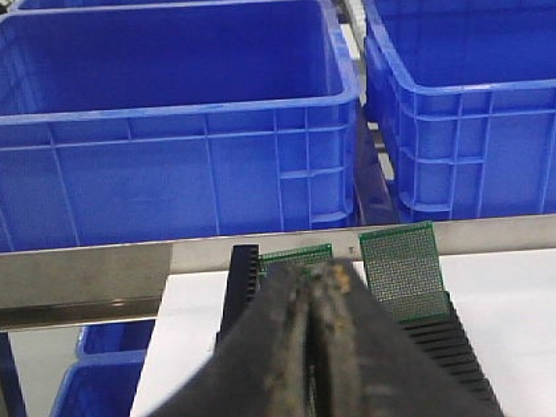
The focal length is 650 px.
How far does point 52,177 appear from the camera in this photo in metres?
0.609

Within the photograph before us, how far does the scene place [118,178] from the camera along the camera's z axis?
61.3 centimetres

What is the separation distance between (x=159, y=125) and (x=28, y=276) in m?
0.212

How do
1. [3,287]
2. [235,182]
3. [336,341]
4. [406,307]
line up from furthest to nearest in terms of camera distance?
[3,287]
[235,182]
[406,307]
[336,341]

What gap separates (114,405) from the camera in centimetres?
108.0

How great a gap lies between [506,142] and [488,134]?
2.1cm

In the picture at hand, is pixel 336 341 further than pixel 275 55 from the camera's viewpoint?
No

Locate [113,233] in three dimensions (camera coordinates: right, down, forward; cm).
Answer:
(-16.0, 2.3, 64.9)

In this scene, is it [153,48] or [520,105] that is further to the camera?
[153,48]

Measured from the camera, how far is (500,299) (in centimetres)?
58.2

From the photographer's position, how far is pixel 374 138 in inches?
32.24

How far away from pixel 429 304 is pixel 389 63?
0.819 ft

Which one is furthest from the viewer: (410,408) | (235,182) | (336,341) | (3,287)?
(3,287)

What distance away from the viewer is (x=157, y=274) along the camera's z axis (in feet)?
2.171

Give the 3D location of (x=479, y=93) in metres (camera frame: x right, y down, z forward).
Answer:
(0.181, -0.103, 0.572)

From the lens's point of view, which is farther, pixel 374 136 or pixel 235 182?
pixel 374 136

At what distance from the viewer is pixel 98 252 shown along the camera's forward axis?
647mm

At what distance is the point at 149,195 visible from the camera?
24.63 inches

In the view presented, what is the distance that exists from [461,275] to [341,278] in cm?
54.2

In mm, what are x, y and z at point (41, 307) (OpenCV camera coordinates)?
(-247, 102, 711)

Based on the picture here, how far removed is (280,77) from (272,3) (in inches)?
3.96

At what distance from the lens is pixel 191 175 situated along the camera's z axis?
613mm

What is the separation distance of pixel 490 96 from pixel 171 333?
0.349 m
